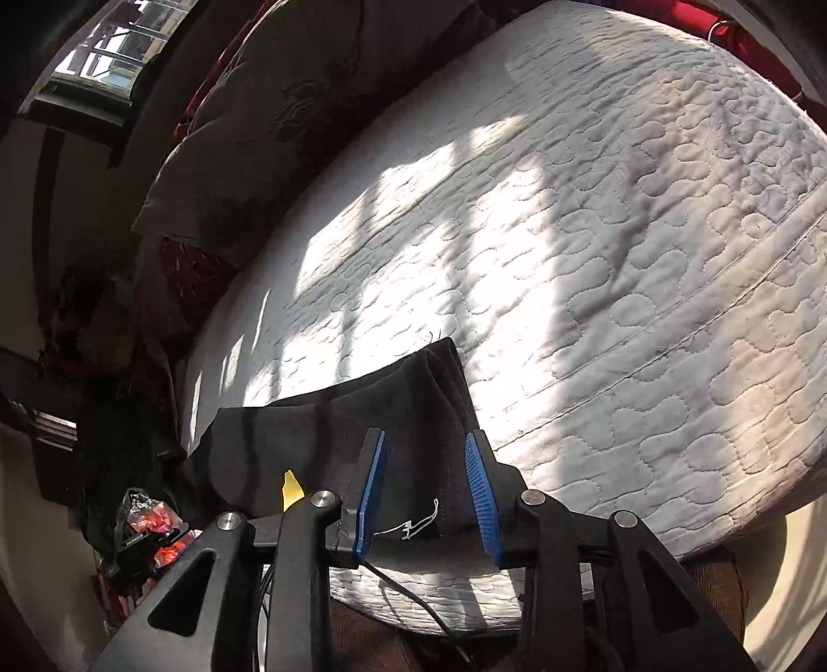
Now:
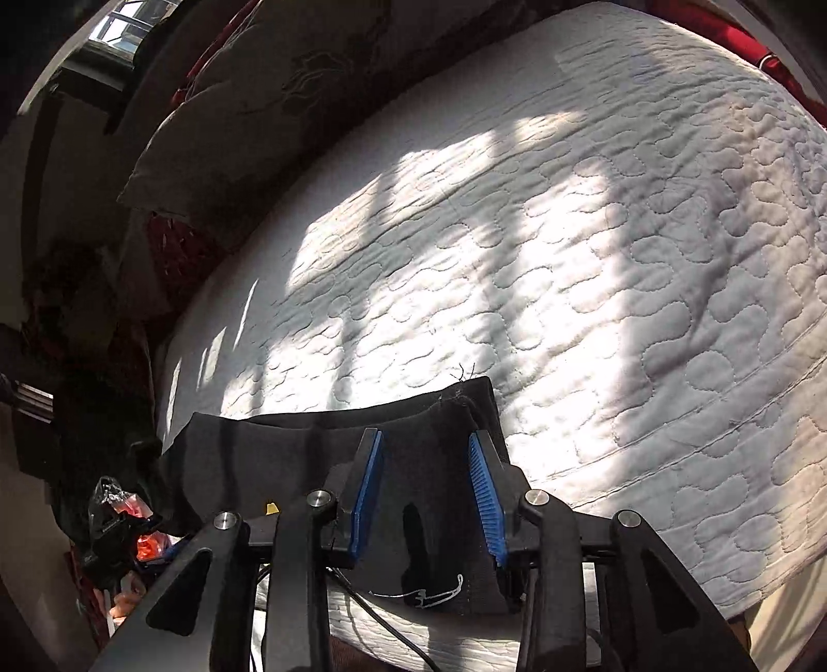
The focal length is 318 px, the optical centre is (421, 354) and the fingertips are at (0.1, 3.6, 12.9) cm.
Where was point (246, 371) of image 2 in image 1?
[265, 367]
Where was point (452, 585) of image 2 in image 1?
[431, 510]
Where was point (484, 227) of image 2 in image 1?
[445, 224]
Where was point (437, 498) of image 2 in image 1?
[415, 444]
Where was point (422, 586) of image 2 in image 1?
[408, 519]
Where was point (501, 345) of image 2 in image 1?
[461, 313]
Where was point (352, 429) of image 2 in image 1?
[350, 396]
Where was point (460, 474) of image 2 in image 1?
[433, 421]
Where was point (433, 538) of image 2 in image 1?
[413, 476]
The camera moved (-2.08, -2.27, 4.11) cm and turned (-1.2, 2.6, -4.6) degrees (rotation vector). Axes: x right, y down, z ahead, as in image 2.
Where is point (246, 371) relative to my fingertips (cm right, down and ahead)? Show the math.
Same point in image 1: (265, 367)
Lens distortion: too large to triangulate
Depth: about 27.0 cm
Right of the camera: about -16.7 cm
Down from the camera: about 1.7 cm
From the fingertips = (right, down, depth) - fingertips = (-16.7, 1.7, 27.0) - (0.1, 3.6, 12.9) = (-16.8, -1.9, 14.1) cm
If I closed now, would that point be between the fingertips? no
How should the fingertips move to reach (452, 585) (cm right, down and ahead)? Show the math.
Same point in image 1: (431, 510)
Lens distortion: too large to triangulate
Depth: about 11.4 cm
Right of the camera: about 1.4 cm
Down from the camera: about 10.3 cm
From the fingertips = (right, down, depth) - fingertips = (1.4, 10.3, 11.4) - (0.1, 3.6, 12.9) = (1.3, 6.7, -1.5) cm
If I closed now, would that point be between the fingertips? no
